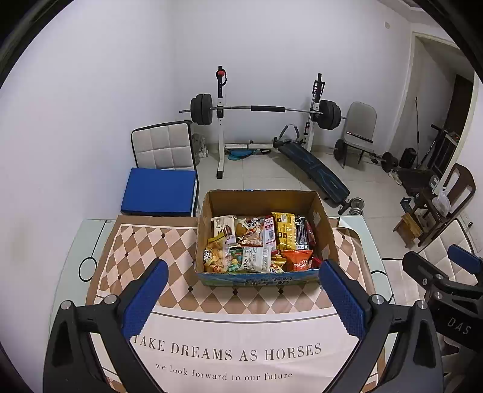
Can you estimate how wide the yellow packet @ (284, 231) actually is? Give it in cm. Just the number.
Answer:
5.5
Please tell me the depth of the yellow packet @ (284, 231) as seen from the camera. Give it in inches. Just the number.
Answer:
20.2
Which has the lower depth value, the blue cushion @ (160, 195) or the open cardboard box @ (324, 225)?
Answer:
open cardboard box
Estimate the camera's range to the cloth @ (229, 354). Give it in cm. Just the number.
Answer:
32.8
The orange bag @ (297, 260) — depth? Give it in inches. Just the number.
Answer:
17.6
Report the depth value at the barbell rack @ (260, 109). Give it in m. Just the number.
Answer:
1.619
